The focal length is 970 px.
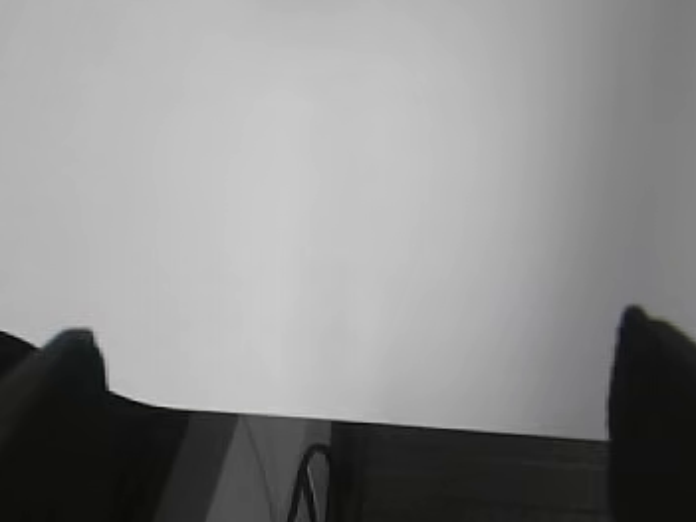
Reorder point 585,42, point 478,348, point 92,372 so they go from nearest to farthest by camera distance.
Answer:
point 92,372 → point 585,42 → point 478,348

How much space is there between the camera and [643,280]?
0.281 metres

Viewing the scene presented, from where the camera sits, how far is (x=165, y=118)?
0.882 ft

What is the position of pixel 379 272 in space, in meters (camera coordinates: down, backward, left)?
(0.003, -0.285, -0.009)

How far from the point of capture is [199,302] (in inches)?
11.52

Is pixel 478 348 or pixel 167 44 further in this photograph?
pixel 478 348

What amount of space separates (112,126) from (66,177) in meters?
0.021

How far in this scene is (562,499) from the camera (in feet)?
3.595

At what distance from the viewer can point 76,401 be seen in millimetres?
107

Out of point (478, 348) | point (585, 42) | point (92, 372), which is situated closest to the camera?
point (92, 372)

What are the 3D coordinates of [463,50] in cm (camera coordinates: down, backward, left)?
(-5.6, -25.6, -3.1)

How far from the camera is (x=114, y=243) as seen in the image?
28.6 centimetres

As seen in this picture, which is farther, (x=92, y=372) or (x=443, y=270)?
(x=443, y=270)

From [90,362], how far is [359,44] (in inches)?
6.50

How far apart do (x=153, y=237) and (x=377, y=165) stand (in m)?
0.069

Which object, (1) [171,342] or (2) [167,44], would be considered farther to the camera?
(1) [171,342]

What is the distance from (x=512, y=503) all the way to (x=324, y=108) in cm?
91.0

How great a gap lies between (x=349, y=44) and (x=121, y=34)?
2.42 inches

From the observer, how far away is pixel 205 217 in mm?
281

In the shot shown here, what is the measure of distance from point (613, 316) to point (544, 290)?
0.022 metres

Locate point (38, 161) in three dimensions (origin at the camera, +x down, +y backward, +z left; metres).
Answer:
(-0.028, -0.276, 0.087)

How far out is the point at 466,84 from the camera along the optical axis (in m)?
0.260

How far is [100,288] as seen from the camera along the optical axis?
0.959 feet
